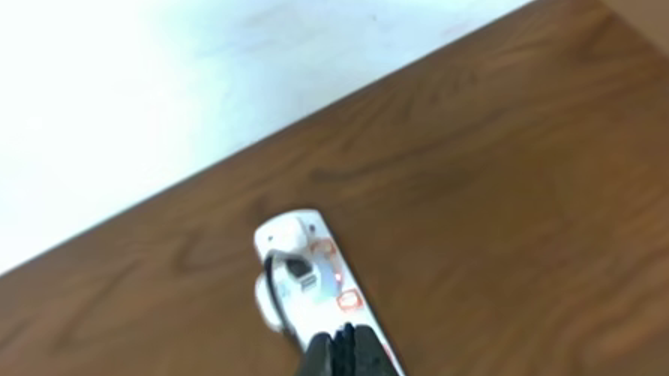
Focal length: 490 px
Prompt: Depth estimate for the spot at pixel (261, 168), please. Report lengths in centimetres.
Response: Somewhere near 52.9 cm.

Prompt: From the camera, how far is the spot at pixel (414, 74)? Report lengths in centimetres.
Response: Approximately 55.7 cm.

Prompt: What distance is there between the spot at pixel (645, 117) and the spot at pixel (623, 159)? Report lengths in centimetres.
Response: Around 5.7 cm, point to point.

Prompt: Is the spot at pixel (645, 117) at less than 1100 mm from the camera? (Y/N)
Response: Y

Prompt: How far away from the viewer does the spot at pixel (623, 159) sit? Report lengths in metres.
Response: 0.473 m or so.

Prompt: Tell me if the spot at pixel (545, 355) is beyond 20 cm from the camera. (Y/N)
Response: Y

